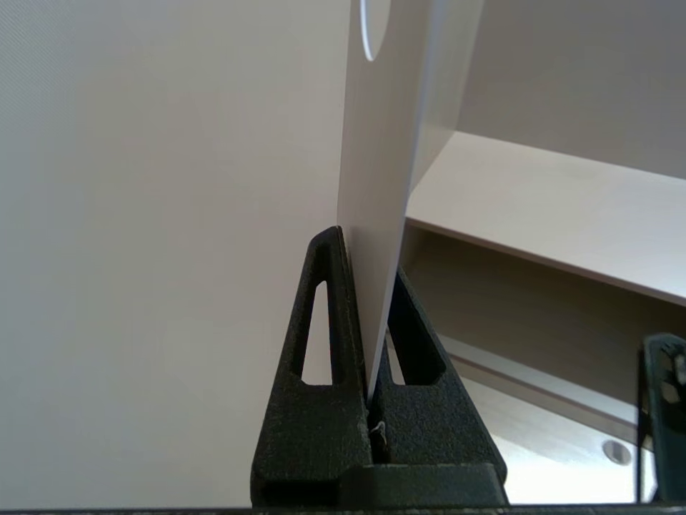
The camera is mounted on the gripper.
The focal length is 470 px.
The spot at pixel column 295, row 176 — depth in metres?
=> ~0.519 m
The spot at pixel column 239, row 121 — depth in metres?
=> ~0.393 m
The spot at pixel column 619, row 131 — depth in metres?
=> ~1.037 m
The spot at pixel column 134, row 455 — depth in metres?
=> ~0.389 m
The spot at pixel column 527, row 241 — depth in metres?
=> ~0.865 m
